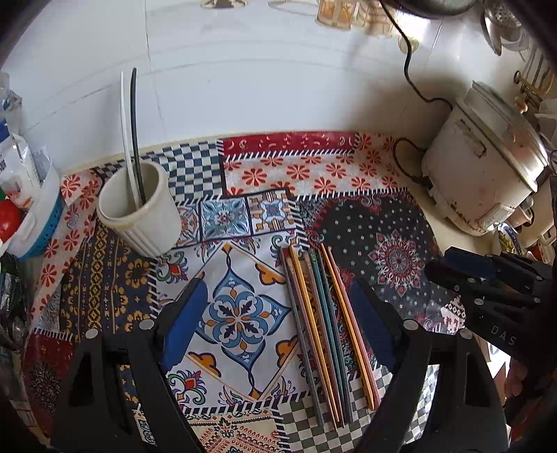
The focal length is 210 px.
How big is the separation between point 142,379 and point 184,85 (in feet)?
1.04

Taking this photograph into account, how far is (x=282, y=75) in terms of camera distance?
0.25 metres

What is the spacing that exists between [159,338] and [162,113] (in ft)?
1.02

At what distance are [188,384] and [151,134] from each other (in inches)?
13.90

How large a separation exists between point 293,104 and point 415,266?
31.8 centimetres

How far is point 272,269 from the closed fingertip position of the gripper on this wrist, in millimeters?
131

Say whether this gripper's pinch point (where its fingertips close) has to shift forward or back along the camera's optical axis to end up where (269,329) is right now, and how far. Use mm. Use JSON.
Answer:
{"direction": "forward", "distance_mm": 90}

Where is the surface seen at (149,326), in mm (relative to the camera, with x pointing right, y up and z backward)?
(-53, -42, -69)

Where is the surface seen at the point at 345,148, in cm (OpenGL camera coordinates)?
(13.0, 14.7, -38.4)

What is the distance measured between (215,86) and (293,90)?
11.6 cm

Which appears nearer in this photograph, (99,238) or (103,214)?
(103,214)

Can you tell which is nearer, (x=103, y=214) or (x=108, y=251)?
(x=103, y=214)

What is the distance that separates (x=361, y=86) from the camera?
0.926 ft

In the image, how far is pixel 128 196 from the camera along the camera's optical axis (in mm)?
213

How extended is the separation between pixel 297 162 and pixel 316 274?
0.20 meters

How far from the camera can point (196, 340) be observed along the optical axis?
0.662 ft

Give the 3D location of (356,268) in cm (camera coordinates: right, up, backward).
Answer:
(10.5, -6.0, -27.3)

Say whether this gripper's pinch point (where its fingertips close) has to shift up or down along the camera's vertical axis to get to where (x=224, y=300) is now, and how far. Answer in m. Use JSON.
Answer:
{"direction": "down", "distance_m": 0.054}

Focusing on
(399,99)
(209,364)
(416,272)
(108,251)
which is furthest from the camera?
(399,99)

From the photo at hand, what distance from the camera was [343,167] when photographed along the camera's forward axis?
379mm

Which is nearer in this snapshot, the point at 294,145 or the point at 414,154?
the point at 294,145

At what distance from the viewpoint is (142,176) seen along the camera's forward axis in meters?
0.21

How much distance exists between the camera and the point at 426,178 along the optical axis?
0.36 meters

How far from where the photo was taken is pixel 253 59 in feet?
0.73

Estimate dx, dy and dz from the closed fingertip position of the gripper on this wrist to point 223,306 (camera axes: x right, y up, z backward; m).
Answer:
(-0.064, -0.060, -0.097)

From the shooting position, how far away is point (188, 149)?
0.31m

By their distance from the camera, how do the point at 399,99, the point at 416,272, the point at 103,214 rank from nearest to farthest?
the point at 103,214 < the point at 416,272 < the point at 399,99
